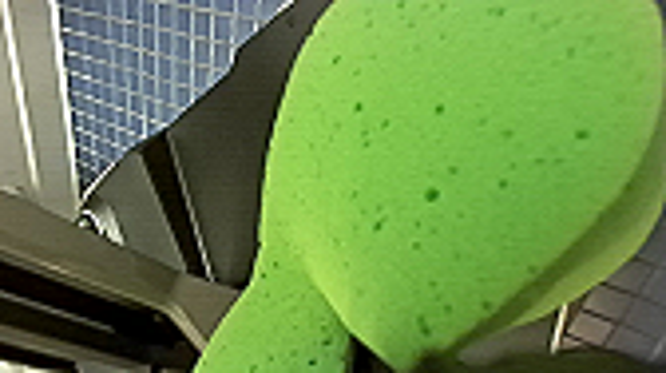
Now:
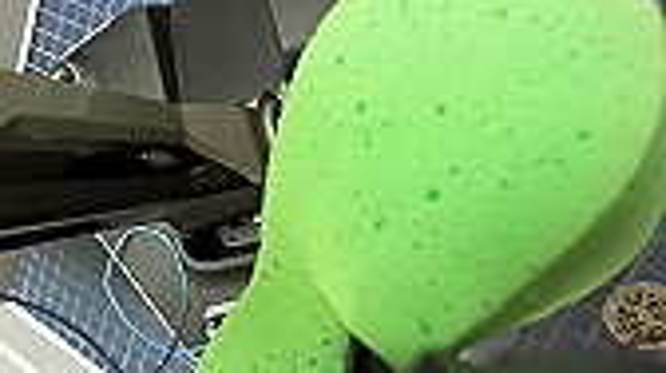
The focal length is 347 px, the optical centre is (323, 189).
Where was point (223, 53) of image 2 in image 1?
[229, 197]
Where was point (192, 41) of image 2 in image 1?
[195, 178]
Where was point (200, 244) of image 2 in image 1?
out of view
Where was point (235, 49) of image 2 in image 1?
[240, 194]
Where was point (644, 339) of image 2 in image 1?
out of view
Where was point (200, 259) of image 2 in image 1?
out of view
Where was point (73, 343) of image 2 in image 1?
out of view
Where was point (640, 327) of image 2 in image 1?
out of view
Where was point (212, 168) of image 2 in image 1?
out of view
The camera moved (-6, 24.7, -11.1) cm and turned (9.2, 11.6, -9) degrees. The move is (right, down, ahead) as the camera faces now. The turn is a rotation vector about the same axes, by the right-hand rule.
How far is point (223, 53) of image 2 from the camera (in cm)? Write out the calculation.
Same point in image 1: (229, 197)
Lens distortion: small
With the camera's turn undone = (229, 197) rotated by (-9.2, -11.6, 9) degrees = (141, 234)
Shift in y = 234 − 53 = 181 px
Pixels from centre = 234 − 189 = 45 px
Depth = (focal length × move down − pixels from centre × move ahead) ÷ shift = (347 × 24.7 − 45 × (-11.1)) ÷ 181 = (8570.9 − (-499.5)) ÷ 181 = 9070.4 ÷ 181 = 50.1 cm
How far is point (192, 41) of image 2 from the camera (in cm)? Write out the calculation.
Same point in image 1: (195, 178)
Lens distortion: small
With the camera's turn undone = (195, 178) rotated by (-9.2, -11.6, 9) degrees = (106, 208)
Shift in y = 208 − 41 = 167 px
Pixels from centre = 208 − 189 = 19 px
Depth = (focal length × move down − pixels from centre × move ahead) ÷ shift = (347 × 24.7 − 19 × (-11.1)) ÷ 167 = (8570.9 − (-210.9)) ÷ 167 = 8781.8 ÷ 167 = 52.6 cm
